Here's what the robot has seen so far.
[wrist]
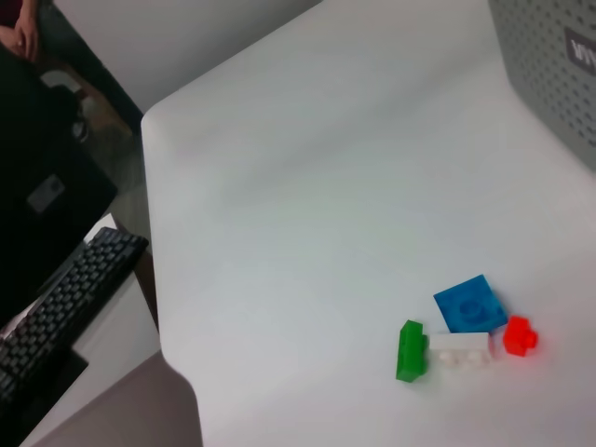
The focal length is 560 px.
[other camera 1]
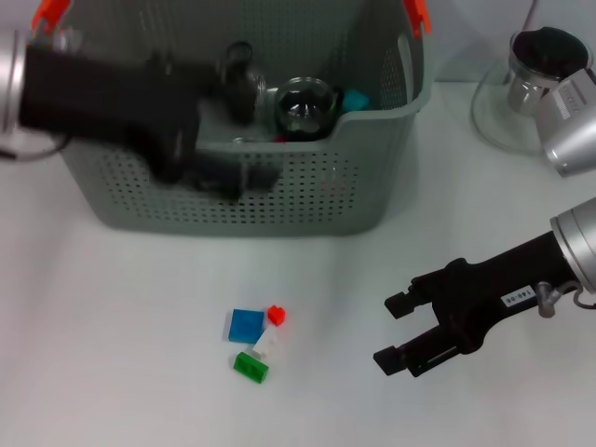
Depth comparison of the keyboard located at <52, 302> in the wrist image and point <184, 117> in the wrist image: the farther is the keyboard located at <52, 302> in the wrist image.
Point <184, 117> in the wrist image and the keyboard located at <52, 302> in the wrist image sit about 393 mm from each other.
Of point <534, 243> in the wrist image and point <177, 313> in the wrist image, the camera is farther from point <177, 313> in the wrist image.
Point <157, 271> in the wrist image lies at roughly 493 mm from the camera.
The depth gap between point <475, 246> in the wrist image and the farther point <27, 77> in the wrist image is 345 mm.
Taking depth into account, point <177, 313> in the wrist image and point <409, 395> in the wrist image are 207 mm apart.
